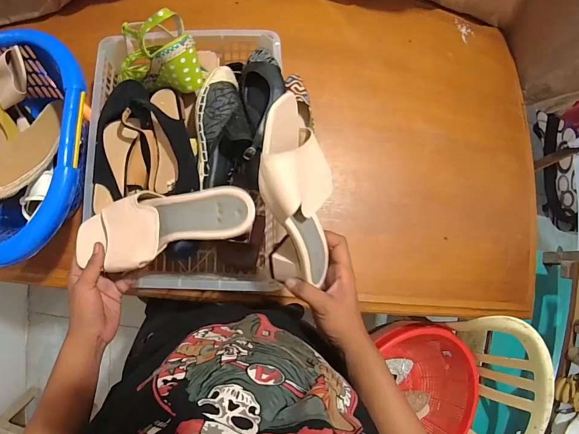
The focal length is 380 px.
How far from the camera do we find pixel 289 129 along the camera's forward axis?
1.370 feet

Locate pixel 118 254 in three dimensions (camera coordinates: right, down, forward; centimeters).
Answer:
(-20.6, 4.4, 42.0)

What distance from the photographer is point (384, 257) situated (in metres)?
0.750

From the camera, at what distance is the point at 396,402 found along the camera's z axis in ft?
1.371

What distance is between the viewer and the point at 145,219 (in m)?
0.426

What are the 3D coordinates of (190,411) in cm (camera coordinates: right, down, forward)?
(-7.1, 15.0, 25.6)

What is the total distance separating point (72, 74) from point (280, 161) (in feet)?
1.147

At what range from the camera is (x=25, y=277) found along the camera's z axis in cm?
63.2

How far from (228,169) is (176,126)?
106 millimetres

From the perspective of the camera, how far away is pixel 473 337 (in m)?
1.316

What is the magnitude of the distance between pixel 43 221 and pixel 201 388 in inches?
13.61

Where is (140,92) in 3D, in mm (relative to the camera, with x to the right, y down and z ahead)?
(-226, -206, 546)

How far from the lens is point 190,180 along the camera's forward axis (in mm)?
538

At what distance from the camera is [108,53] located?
1.839 feet

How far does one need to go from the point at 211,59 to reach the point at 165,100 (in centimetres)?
12.0

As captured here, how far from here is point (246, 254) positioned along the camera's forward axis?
0.673 meters

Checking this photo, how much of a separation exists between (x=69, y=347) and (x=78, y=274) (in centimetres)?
10.0

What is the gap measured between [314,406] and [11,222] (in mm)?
681
